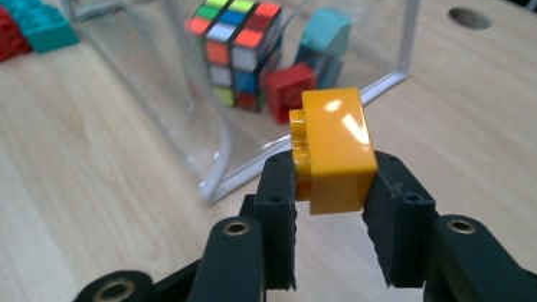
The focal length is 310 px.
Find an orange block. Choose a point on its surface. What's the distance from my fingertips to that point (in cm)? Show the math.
Where the fingertips would meet: at (329, 172), depth ≈ 11.2 cm
Orange block: at (334, 148), depth ≈ 9.4 cm
Forward = object depth - fingertip depth = 9.4 - 11.2 = -1.8 cm
Right of the fingertips ≈ 0.0 cm
Down from the fingertips ≈ -0.8 cm
Straight-line distance = √(forward² + right² + down²) = √((-1.8)² + 0.0² + (-0.8)²) = 2.0 cm
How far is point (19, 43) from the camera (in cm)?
24.6
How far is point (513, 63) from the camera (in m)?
0.311
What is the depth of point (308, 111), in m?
0.106
